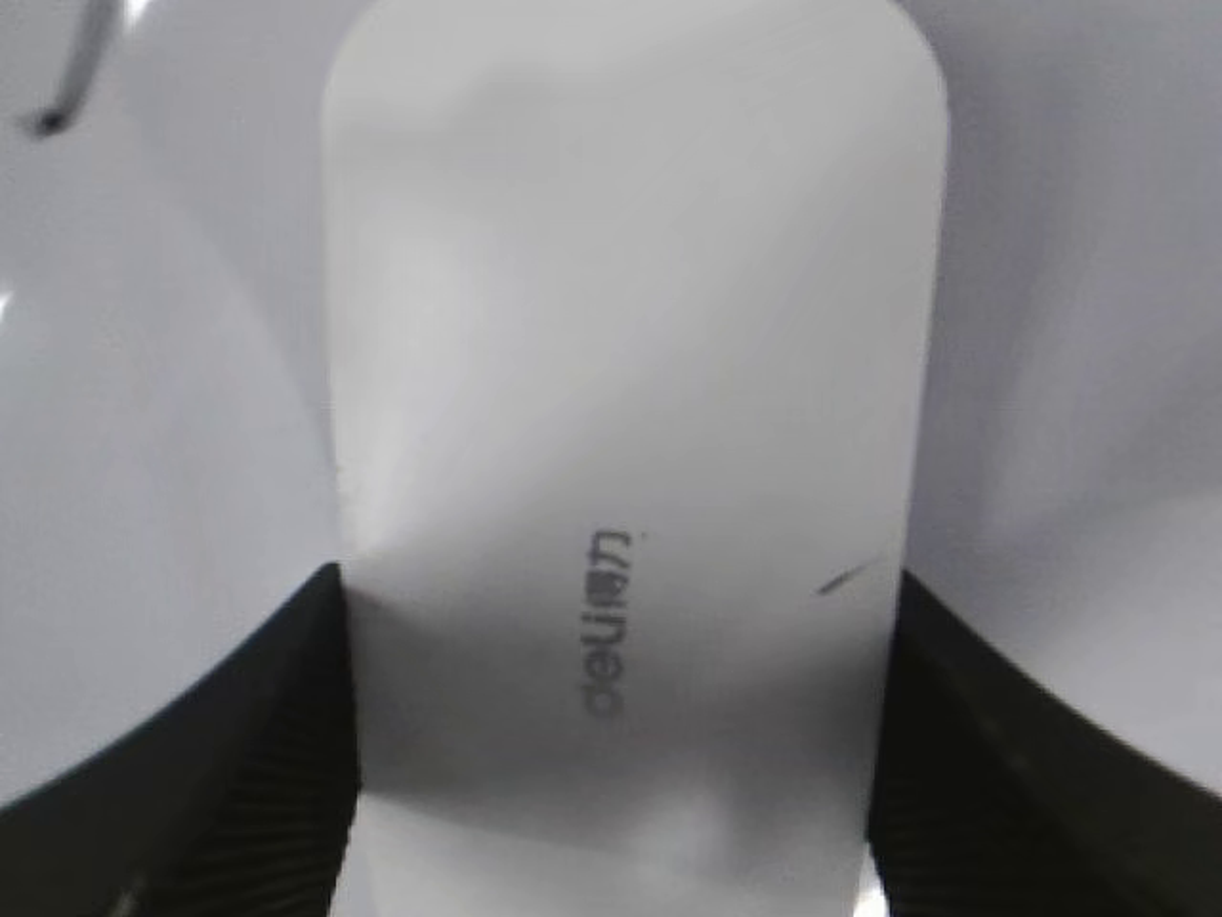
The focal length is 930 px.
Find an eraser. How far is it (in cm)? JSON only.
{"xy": [631, 383], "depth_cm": 9.2}
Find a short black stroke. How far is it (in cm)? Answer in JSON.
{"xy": [65, 85], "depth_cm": 12.4}
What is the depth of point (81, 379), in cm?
13.9
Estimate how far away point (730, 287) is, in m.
0.09
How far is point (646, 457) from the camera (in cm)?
9.3
